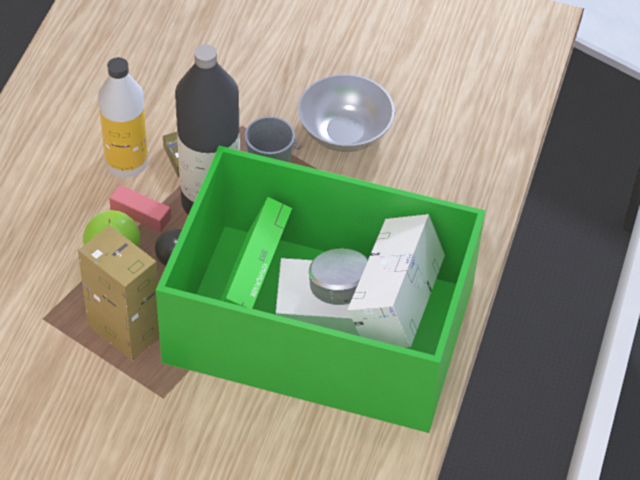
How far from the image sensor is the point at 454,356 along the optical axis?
7.858 ft

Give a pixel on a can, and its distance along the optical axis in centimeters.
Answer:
(336, 275), 231.4 centimeters

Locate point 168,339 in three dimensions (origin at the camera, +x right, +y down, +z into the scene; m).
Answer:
(-0.204, 0.134, 2.323)

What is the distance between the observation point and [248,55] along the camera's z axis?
2.738 metres

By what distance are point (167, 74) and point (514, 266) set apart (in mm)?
1116

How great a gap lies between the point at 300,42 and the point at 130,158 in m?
0.382

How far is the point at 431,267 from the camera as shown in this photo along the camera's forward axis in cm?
234.5

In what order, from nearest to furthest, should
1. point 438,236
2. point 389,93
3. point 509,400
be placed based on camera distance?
point 438,236
point 389,93
point 509,400

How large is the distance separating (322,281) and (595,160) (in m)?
1.577

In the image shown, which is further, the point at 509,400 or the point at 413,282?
the point at 509,400

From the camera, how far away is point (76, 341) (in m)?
2.392

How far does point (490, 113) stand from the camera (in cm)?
267.6

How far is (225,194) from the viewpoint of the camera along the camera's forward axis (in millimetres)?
2461

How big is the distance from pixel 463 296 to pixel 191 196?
0.439 metres

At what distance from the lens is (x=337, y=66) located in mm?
2729

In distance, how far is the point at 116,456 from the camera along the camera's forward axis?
2.282m

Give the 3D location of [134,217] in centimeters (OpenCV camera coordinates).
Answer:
(-27.1, -3.3, 251.8)

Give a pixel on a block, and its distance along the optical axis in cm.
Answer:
(140, 208), 250.2 cm

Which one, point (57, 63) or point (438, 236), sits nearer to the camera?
point (438, 236)
